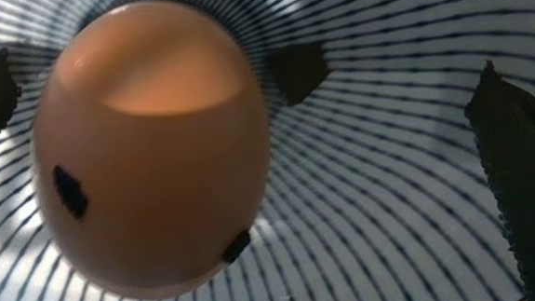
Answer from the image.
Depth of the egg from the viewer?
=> ~9.6 cm.
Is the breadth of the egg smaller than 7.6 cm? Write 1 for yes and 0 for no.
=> 1
